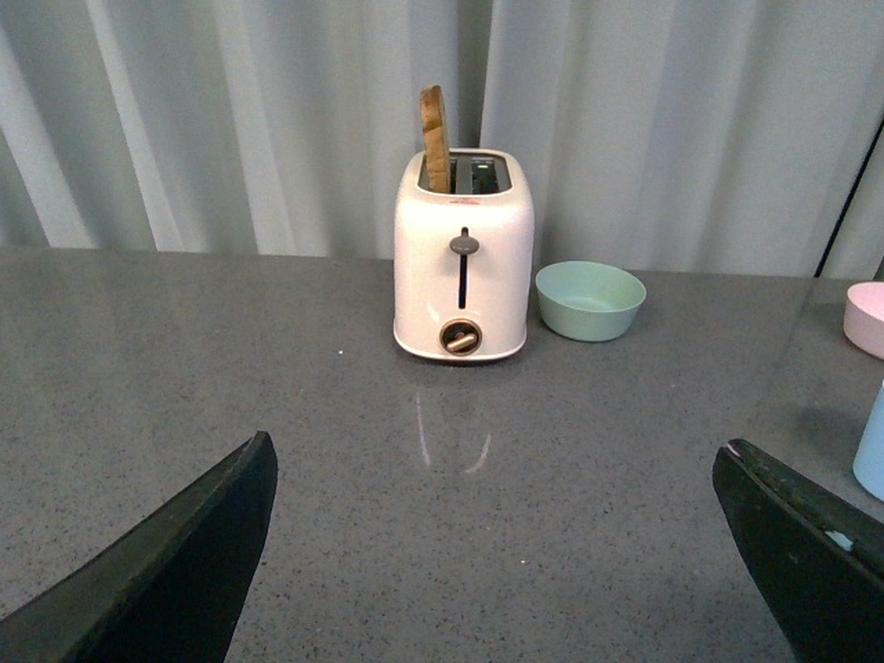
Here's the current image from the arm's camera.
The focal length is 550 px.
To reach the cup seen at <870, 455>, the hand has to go right.
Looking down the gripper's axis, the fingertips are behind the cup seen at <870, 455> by twenty-three centimetres.
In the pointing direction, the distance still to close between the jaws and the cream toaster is thirty-five centimetres.
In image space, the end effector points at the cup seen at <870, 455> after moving down.
